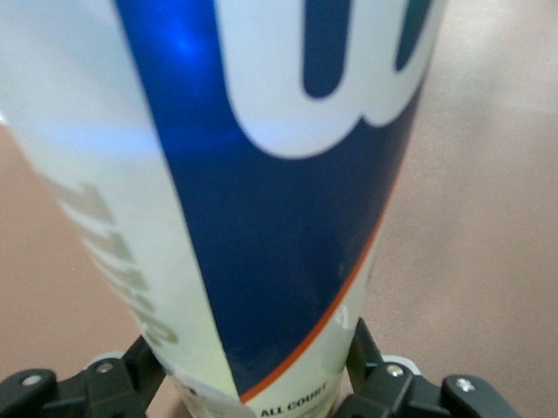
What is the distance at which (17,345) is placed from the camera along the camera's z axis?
0.631 ft

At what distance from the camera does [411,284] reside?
0.208 m

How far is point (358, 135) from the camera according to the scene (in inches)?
2.44

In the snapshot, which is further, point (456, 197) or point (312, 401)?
point (456, 197)

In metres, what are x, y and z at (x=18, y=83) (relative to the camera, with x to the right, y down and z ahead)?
(-0.039, -0.019, 0.051)

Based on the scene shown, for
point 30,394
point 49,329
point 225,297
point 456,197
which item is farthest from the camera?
point 456,197

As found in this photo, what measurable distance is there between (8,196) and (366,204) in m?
0.327

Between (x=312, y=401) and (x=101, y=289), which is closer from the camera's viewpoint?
(x=312, y=401)

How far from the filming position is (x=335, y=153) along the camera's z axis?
6.1 centimetres

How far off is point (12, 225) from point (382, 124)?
0.986 feet

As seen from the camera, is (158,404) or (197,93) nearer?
(197,93)

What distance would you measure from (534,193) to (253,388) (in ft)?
0.885

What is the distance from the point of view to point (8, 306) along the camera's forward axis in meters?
0.211

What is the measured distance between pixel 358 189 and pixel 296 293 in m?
0.027

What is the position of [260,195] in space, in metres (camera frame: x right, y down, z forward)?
(-0.003, -0.002, 0.061)

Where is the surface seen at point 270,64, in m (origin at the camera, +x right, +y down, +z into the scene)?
(-0.001, -0.021, 0.051)

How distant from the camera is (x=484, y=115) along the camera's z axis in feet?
1.138

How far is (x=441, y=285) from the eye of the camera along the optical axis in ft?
0.678

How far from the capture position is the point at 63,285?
22.0 cm

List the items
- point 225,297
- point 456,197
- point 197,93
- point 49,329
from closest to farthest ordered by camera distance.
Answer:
point 197,93
point 225,297
point 49,329
point 456,197

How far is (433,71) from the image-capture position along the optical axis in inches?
16.70

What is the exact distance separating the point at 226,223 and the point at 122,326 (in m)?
0.171

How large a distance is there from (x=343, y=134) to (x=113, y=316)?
0.643ft
